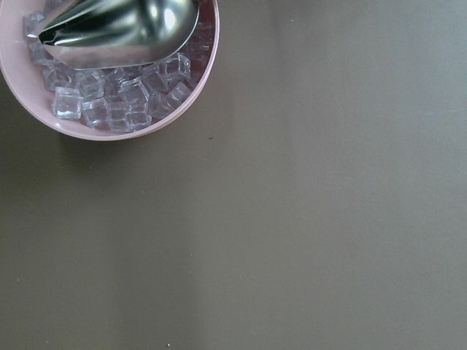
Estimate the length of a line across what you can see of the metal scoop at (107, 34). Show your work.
True span ≈ 14.1 cm
Edges: (39, 34), (190, 34)
Span in the image = 190 - 39 = 151 px
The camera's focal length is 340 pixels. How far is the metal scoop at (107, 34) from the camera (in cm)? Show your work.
Distance from the camera = focal length · true span / span in the image = 340 · 14.1 / 151 = 31.7 cm
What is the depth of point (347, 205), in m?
0.374
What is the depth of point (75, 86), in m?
0.323
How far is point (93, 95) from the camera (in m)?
0.324
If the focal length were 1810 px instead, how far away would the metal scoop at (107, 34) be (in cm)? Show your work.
Distance from the camera = focal length · true span / span in the image = 1810 · 14.1 / 151 = 169.0 cm
